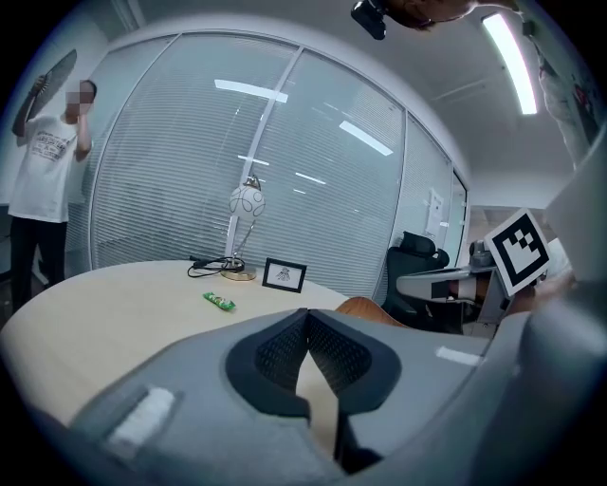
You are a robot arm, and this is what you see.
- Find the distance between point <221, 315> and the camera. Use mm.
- 296 millimetres
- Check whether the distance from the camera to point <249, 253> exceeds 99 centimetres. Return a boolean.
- false
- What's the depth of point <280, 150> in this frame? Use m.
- 0.708 metres
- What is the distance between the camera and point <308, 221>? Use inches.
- 32.2 inches
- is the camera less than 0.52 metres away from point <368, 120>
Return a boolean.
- false
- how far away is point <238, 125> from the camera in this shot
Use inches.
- 24.4 inches
